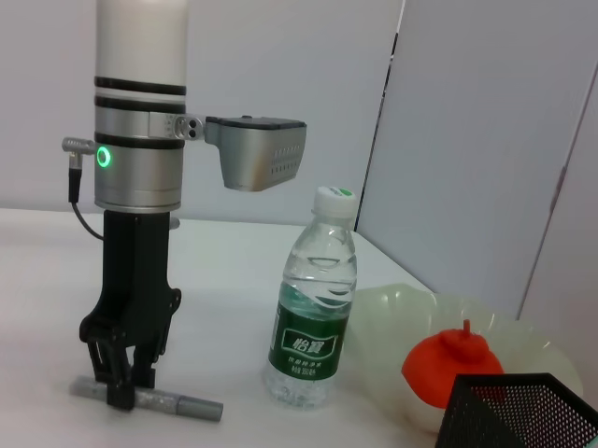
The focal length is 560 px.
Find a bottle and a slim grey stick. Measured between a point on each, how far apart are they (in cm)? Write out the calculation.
Bottle: pixel (316, 294), depth: about 43.3 cm
Slim grey stick: pixel (163, 401), depth: about 42.3 cm
Gap in the image plane: about 13.8 cm
Depth gap = 43.3 - 42.3 = 1.0 cm
Distance = sqrt(gap in the image plane^2 + depth gap^2) = sqrt(13.8^2 + 1.0^2) = 13.8 cm
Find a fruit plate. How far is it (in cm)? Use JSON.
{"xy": [393, 316], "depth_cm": 58.7}
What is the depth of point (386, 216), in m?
0.893
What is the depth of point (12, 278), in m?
0.588
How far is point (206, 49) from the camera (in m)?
0.807
